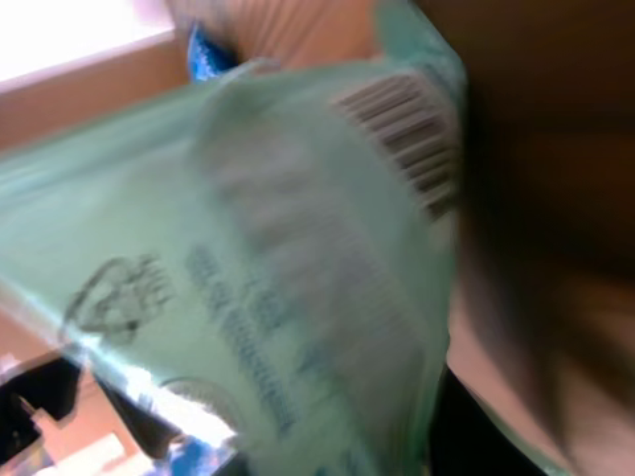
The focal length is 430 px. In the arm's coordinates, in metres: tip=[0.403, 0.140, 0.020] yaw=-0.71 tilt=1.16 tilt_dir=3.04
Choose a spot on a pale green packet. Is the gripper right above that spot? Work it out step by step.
Pale green packet: pixel (211, 238)
Where the gripper would land: (482, 328)
Offset right in the picture ≈ -0.018 m
Offset up in the picture ≈ 0.050 m
Picture right, in the arm's axes = (cos(yaw), sin(yaw)) = (cos(-0.71), sin(-0.71)) = (0.758, -0.652)
Picture up, in the arm's axes = (-sin(yaw), cos(yaw)) = (0.652, 0.758)
Move = offset right × picture right + offset up × picture up = -0.018 × (0.758, -0.652) + 0.050 × (0.652, 0.758) = (0.019, 0.050) m
New position = tip + move = (0.403, 0.140) + (0.019, 0.050) = (0.422, 0.190) m
Distance to move = √(0.019² + 0.050²) = 0.053 m
Lined up (within 0.02 m)? 0.053 ≥ 0.02, so no
